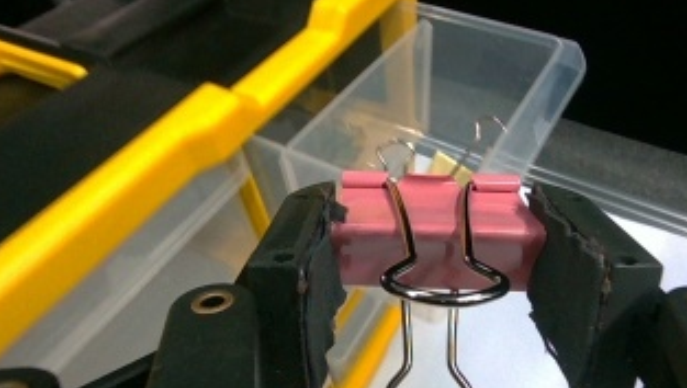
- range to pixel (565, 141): 130.4 cm
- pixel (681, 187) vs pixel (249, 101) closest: pixel (249, 101)
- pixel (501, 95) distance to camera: 24.1 cm
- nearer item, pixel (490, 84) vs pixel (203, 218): pixel (203, 218)
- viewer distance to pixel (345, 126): 20.7 cm
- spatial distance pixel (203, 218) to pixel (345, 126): 7.2 cm
